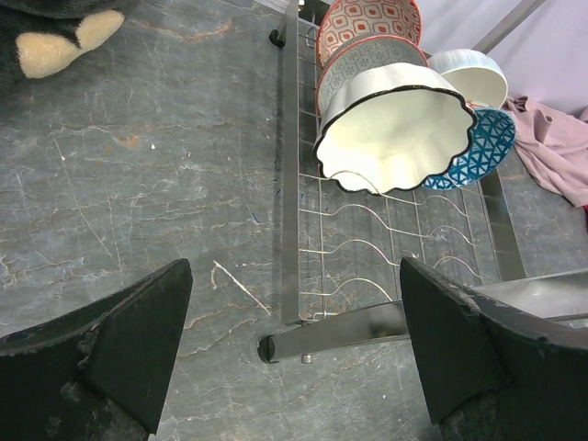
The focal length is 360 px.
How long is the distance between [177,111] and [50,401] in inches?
13.19

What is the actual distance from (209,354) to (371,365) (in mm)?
159

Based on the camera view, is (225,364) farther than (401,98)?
No

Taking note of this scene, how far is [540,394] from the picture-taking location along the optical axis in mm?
63

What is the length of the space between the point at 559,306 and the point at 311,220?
0.253 metres

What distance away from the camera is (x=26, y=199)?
10.57 inches

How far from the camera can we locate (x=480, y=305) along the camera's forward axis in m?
0.093

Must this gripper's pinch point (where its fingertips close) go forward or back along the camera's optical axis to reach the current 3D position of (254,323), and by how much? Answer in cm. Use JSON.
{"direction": "forward", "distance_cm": 16.3}

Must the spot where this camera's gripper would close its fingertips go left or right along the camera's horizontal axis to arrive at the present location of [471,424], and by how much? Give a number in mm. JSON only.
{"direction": "right", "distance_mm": 45}

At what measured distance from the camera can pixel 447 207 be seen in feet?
1.626

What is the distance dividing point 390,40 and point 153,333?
1.067 feet

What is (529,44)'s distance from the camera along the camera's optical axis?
572mm

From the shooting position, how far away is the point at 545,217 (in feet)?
1.995

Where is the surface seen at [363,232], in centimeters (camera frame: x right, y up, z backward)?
(7.2, -1.5, -40.7)

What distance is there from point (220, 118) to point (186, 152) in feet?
0.196

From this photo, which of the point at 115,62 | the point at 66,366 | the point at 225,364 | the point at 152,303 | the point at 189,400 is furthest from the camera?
the point at 115,62

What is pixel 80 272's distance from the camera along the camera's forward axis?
0.267 meters

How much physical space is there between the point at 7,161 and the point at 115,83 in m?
0.118

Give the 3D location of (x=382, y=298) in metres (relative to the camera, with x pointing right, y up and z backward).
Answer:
(0.089, -0.084, -0.385)

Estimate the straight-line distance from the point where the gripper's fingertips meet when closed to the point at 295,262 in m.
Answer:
0.173

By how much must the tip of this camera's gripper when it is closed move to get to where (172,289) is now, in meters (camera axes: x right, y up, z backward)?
(-0.042, -0.005, 0.024)

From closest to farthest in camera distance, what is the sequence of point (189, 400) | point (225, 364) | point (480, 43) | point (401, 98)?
point (189, 400) < point (225, 364) < point (401, 98) < point (480, 43)

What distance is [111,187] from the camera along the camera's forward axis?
0.301m

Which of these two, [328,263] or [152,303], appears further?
[328,263]

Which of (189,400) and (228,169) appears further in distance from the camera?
(228,169)

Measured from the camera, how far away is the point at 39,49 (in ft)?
0.816

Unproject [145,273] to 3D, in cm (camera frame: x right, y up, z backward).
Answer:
(-12.4, -4.3, -28.7)
